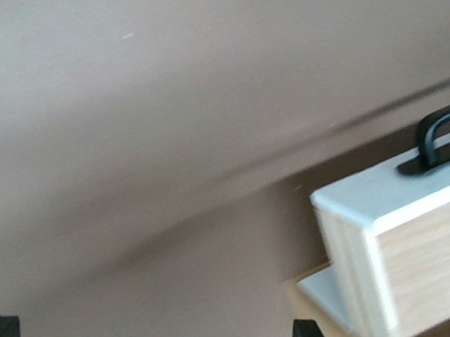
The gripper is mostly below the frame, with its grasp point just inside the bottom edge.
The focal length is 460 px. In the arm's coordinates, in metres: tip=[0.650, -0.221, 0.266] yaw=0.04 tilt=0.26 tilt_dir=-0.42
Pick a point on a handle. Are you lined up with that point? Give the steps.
Handle: pixel (428, 127)
Spot straight below the gripper: (106, 162)
Error right in the image ≈ 0.238 m
Error up in the image ≈ 0.039 m
Image right, in the arm's axes = (cos(yaw), sin(yaw)) = (cos(0.04), sin(0.04)) = (0.999, 0.040)
Image up, in the arm's axes = (-sin(yaw), cos(yaw)) = (-0.040, 0.999)
Move = error right × image right + error up × image up = 0.238 × (0.999, 0.040) + 0.039 × (-0.040, 0.999) = (0.236, 0.048) m
Goal = tip + move = (0.650, -0.221) + (0.236, 0.048) = (0.886, -0.173) m
Length of the move = √(0.236² + 0.048²) = 0.241 m
Lined up (within 0.02 m)? 0.241 ≥ 0.02, so no
